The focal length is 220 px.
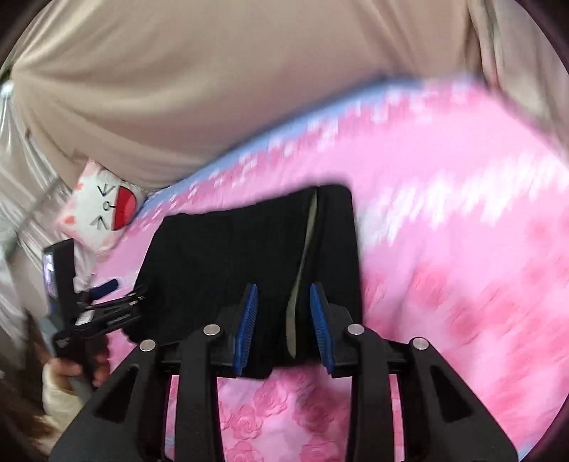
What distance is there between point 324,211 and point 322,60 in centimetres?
35.6

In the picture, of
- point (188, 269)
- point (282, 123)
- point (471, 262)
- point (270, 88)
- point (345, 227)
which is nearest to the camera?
point (471, 262)

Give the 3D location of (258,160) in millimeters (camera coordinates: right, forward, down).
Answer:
(-57, 474, -158)

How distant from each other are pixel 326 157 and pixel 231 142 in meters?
0.337

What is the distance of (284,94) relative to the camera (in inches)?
16.53

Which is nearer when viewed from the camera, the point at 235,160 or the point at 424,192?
the point at 424,192

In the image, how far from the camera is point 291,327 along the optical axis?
0.511 feet

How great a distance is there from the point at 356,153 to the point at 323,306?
0.274 m

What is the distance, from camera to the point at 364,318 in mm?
150

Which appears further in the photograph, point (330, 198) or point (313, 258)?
point (330, 198)

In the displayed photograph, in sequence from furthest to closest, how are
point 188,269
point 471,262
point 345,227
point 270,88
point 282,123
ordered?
point 282,123 > point 270,88 > point 188,269 > point 345,227 > point 471,262

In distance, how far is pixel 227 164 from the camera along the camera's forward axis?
0.565 metres

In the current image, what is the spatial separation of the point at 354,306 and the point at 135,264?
0.528 m

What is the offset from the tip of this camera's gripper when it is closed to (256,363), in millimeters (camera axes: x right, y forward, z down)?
(-22, 18, 66)

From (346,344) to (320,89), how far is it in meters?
0.500

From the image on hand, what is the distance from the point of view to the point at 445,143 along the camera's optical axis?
22.4 cm

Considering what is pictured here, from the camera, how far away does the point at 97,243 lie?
0.657 metres

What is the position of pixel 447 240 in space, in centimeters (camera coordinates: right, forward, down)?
(14.1, 15.0, 0.8)

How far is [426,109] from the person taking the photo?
0.957 ft

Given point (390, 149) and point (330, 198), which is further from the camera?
point (390, 149)

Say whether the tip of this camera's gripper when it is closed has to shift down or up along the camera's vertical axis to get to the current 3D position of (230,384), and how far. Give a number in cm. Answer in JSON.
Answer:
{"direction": "down", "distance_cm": 10.4}

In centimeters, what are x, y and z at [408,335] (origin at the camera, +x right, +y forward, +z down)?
(8.7, 12.2, 7.3)

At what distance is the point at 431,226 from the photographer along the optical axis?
16.8 centimetres

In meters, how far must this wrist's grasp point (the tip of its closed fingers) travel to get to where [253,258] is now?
0.090

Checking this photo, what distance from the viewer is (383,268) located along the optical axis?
0.557 ft

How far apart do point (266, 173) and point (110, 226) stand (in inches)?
28.72

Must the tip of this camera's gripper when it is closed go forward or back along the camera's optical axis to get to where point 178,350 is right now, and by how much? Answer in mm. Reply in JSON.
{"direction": "back", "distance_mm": 61}
